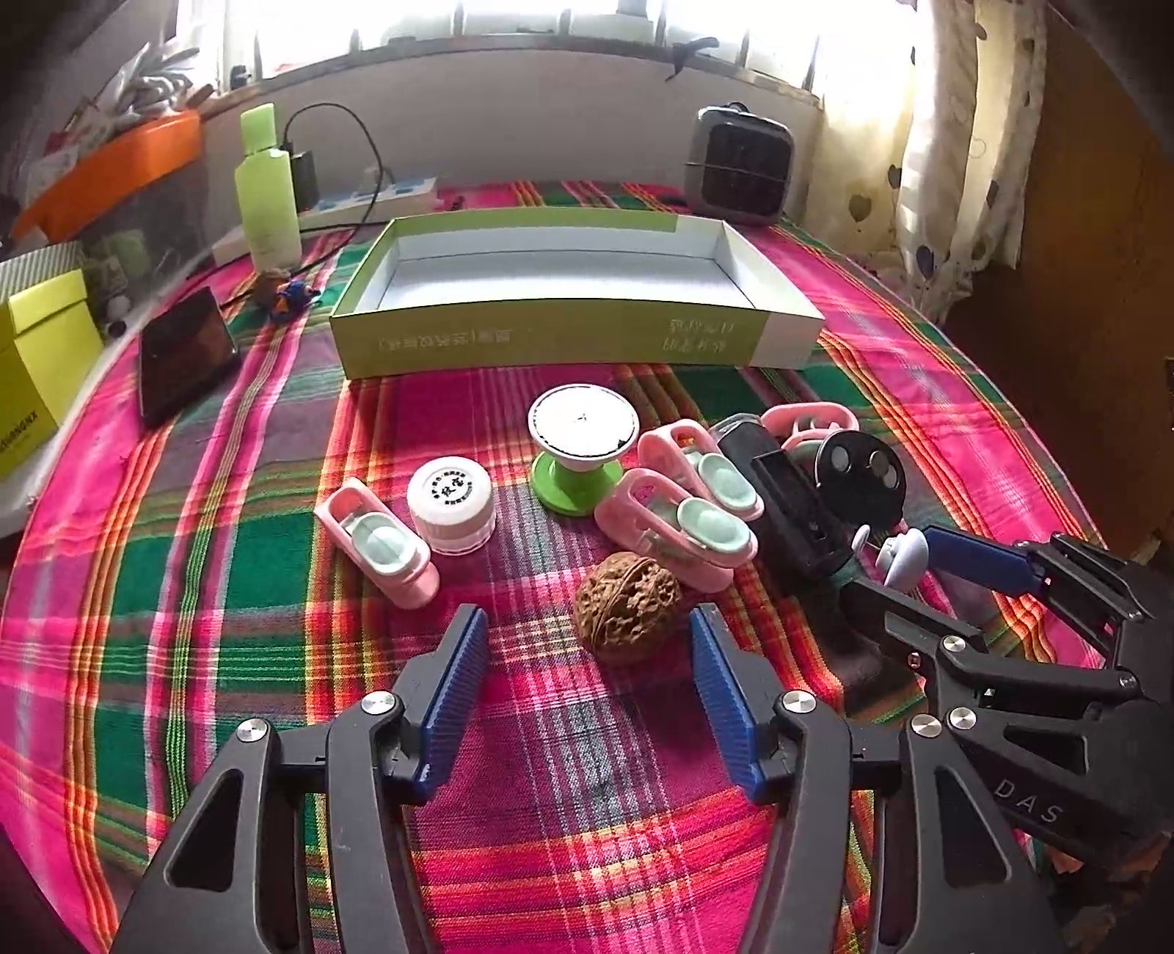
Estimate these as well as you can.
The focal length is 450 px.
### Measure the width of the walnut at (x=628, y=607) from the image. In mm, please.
29 mm

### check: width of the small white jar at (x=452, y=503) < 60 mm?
Yes

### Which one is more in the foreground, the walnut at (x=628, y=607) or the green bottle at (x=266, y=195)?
The walnut

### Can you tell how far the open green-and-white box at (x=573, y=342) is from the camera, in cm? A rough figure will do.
19 cm

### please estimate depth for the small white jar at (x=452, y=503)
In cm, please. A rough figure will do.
13 cm

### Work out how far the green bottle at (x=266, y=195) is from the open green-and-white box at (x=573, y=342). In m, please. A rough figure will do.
0.30 m

